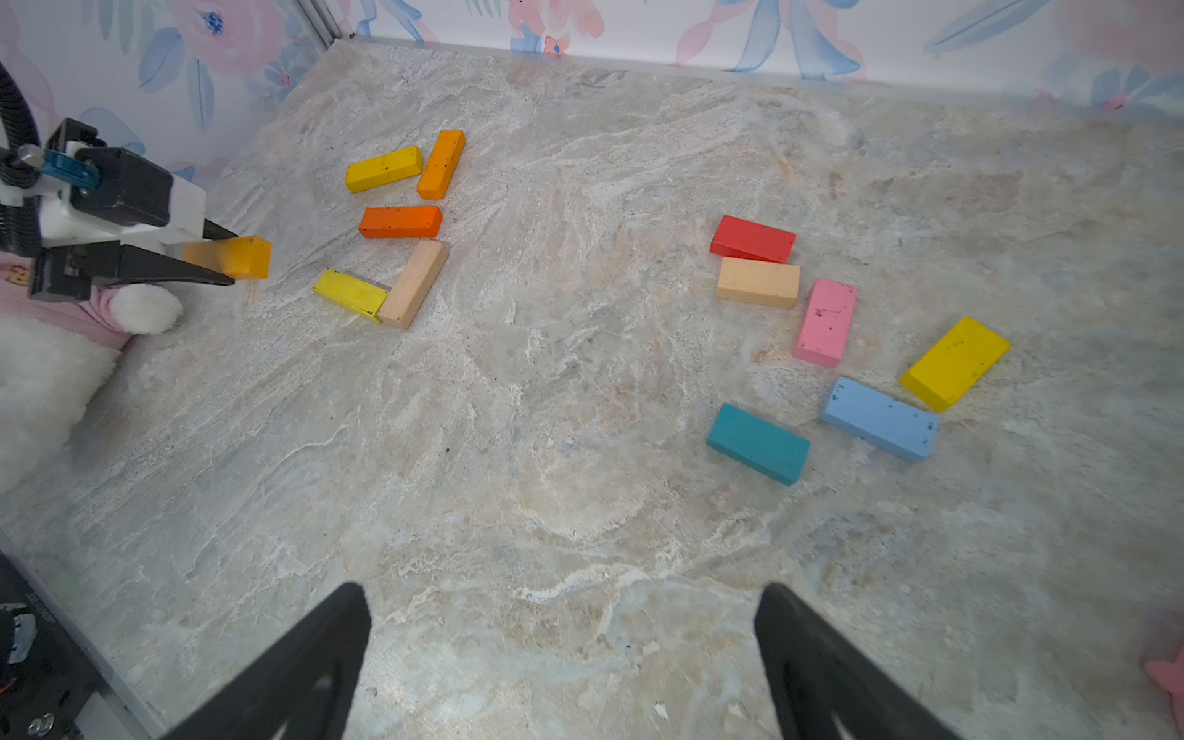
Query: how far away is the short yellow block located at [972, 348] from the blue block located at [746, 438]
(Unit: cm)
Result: 16.2 cm
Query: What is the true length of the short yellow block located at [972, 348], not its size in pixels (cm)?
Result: 6.5 cm
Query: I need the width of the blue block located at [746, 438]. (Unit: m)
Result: 0.032 m
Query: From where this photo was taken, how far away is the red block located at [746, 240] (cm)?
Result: 35.0 cm
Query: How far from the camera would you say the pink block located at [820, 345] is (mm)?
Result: 303 mm
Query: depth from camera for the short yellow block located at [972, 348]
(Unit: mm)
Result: 281 mm
